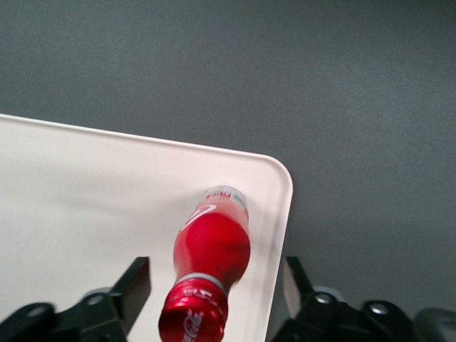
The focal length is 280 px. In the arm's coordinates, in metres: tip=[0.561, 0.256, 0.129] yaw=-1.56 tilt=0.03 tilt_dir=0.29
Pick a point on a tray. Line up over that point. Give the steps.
Tray: at (78, 200)
Spot straight below the gripper: (214, 265)
Gap right in the image ≈ -0.158 m
Gap up in the image ≈ 0.011 m
Image right, in the arm's axes = (cos(yaw), sin(yaw)) = (cos(-1.56), sin(-1.56)) = (0.011, -1.000)
Image up, in the arm's axes = (-sin(yaw), cos(yaw)) = (1.000, 0.011)
Move = gap right × image right + gap up × image up = -0.158 × (0.011, -1.000) + 0.011 × (1.000, 0.011) = (0.009, 0.158) m
Target = tip + move = (0.561, 0.256) + (0.009, 0.158) = (0.570, 0.414) m
Distance to move = √(0.009² + 0.158²) = 0.158 m
Lined up to begin with (within 0.02 m)? 0.158 ≥ 0.02, so no
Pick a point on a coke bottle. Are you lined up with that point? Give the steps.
Coke bottle: at (209, 264)
Spot straight below the gripper: (214, 265)
Gap right in the image ≈ -0.001 m
Gap up in the image ≈ 0.007 m
Image right, in the arm's axes = (cos(yaw), sin(yaw)) = (cos(-1.56), sin(-1.56)) = (0.011, -1.000)
Image up, in the arm's axes = (-sin(yaw), cos(yaw)) = (1.000, 0.011)
Move = gap right × image right + gap up × image up = -0.001 × (0.011, -1.000) + 0.007 × (1.000, 0.011) = (0.007, 0.001) m
Target = tip + move = (0.561, 0.256) + (0.007, 0.001) = (0.568, 0.257) m
Distance to move = √(0.007² + 0.001²) = 0.007 m
Lined up (within 0.02 m)? 0.007 < 0.02, so yes
